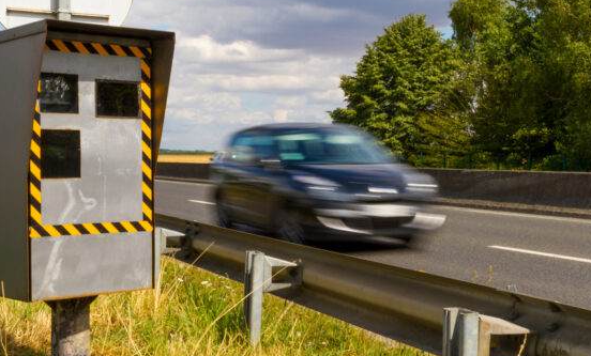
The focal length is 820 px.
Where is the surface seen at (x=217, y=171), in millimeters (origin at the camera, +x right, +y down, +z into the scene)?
(-1158, -97, 12293)

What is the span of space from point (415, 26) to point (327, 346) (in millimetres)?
60866

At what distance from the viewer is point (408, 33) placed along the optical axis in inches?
2506

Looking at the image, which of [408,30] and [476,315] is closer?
[476,315]

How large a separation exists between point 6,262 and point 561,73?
4425 centimetres

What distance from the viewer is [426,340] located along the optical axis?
146 inches

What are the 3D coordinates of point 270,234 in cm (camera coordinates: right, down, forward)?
(-33, 75, 1083)

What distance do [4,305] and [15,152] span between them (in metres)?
1.94

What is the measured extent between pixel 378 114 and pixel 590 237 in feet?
161

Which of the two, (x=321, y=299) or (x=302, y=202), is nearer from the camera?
(x=321, y=299)

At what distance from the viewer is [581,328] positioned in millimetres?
2953

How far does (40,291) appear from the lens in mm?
4110

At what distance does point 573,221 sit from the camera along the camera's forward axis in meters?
15.0

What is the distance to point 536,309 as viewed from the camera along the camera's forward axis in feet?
10.3

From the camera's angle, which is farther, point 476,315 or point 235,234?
point 235,234

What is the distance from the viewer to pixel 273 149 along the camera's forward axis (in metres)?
11.1

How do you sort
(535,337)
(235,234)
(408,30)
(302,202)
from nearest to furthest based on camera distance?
(535,337), (235,234), (302,202), (408,30)

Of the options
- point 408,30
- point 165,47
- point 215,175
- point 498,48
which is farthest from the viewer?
point 408,30

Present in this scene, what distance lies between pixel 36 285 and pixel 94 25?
1.33 meters

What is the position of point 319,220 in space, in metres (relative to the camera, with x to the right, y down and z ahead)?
(0.29, 0.52, 9.95)

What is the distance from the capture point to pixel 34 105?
13.1ft

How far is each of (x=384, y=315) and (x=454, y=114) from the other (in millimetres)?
51693

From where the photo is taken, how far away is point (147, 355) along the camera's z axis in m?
4.69
